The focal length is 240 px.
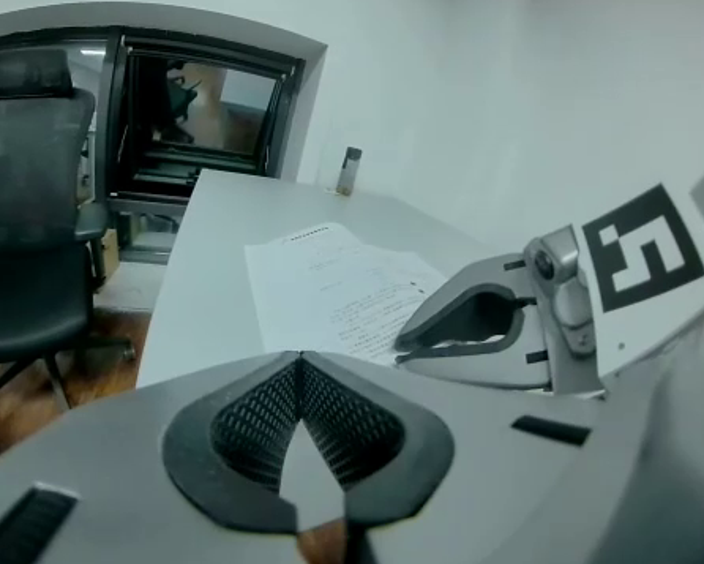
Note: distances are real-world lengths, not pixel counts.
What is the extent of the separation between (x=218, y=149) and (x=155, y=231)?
0.730 metres

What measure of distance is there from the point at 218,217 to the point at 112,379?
894mm

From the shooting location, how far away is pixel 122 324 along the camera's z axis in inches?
31.82

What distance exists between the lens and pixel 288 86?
2.953ft

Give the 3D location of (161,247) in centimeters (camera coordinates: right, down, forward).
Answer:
(-120.8, -18.6, 121.2)

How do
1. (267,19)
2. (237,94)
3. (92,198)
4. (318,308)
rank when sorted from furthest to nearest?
(237,94) > (92,198) > (267,19) > (318,308)

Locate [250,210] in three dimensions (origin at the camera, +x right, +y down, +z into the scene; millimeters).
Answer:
(-216, -150, 461)

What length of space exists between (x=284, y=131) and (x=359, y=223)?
80.5cm

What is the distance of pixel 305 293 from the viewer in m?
0.266

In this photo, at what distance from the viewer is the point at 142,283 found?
1.001 meters

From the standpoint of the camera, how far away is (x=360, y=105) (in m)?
0.895

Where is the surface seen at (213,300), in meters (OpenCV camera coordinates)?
(-0.136, 0.023, 0.214)

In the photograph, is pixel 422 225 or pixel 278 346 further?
pixel 422 225

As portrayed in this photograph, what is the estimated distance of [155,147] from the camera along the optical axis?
1.057m

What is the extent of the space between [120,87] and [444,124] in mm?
1567

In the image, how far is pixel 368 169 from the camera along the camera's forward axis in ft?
3.586

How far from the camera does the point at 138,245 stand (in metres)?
1.131

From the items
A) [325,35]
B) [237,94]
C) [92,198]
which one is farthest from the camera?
[237,94]

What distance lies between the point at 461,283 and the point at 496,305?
0.036 meters

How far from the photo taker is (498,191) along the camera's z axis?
889 millimetres

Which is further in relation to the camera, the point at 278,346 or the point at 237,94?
the point at 237,94

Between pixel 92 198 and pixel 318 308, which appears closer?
pixel 318 308

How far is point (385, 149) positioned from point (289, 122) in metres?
0.506
